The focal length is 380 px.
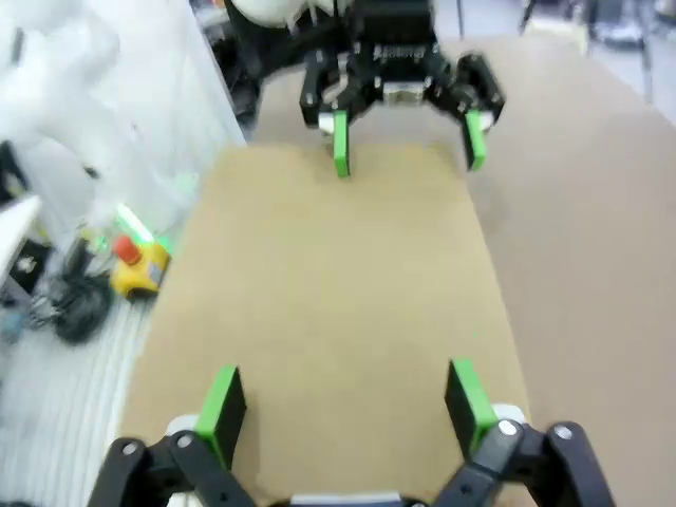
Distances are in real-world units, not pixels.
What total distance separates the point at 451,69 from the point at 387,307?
20.7cm

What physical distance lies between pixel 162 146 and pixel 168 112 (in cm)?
16.0

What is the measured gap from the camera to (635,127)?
36.8cm

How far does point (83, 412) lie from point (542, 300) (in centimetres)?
59.2

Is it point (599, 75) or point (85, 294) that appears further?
point (85, 294)

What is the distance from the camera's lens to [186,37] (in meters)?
1.312

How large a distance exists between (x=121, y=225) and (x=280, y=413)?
1.872ft

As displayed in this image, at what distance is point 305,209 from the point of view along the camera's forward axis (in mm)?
228

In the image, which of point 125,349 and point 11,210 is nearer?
point 125,349

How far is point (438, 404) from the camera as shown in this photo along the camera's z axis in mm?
134

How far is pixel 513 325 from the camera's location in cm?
25.8

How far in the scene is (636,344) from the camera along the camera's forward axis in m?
0.216

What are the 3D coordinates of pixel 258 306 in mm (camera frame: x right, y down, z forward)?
(-37, 21, 169)

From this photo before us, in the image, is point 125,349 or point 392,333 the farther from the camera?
point 125,349

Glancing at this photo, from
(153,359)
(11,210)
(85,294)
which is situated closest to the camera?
(153,359)

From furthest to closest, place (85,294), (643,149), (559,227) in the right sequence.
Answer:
(85,294) > (643,149) > (559,227)

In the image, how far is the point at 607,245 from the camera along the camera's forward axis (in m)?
0.277

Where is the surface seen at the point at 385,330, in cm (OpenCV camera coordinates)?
(1.9, 2.9, 15.9)

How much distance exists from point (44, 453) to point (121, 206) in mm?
431

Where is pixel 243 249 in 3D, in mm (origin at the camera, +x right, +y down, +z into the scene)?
(-50, -6, 195)

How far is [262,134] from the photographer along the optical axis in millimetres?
522

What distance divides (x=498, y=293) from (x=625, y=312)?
0.517 feet

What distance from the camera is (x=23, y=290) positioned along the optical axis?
2.799 feet
